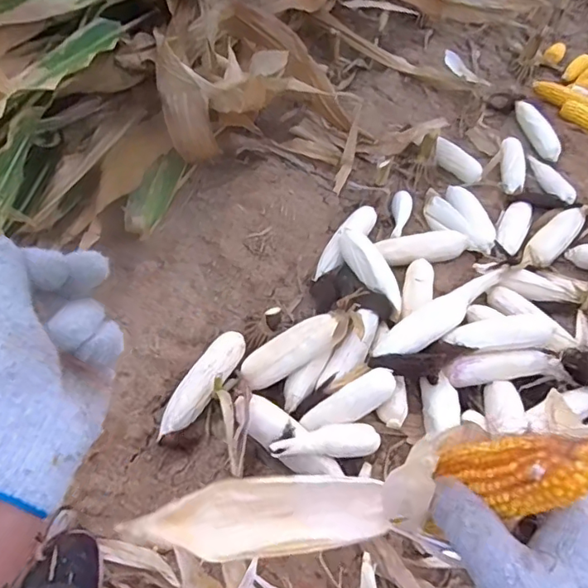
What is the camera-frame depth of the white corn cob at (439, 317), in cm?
95.6
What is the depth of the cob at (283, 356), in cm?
90.3
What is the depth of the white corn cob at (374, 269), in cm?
100.3
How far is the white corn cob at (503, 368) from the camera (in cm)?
92.2
